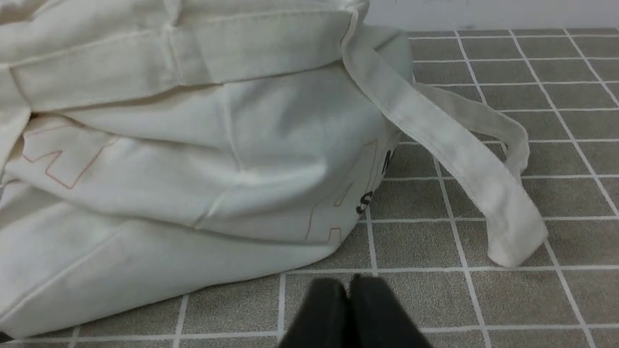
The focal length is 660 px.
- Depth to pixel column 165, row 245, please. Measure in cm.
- 30.9 cm
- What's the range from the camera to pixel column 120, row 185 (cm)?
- 28.9 cm
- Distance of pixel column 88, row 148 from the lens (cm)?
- 29.5 cm
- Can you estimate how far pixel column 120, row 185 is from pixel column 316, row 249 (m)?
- 0.113 m
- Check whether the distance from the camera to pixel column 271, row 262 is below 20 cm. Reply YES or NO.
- NO
